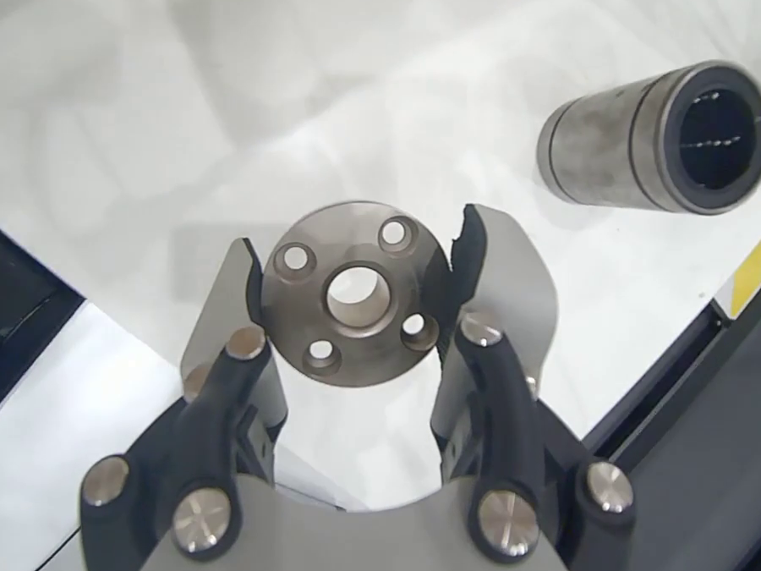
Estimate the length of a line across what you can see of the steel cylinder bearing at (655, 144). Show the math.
Actual span ~ 4.8 cm
Endpoints: (655, 77), (655, 211)
Span in the image = 211 - 77 = 134 px
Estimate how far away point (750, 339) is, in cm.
47.0
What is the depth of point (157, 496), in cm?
7.1
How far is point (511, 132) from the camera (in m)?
0.193
